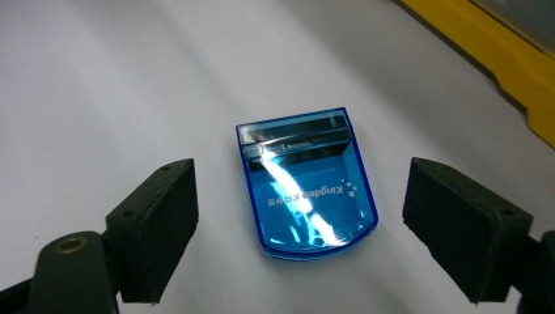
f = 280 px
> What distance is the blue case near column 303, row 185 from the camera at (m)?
0.114 meters
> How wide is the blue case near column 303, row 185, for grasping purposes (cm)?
4.7 centimeters
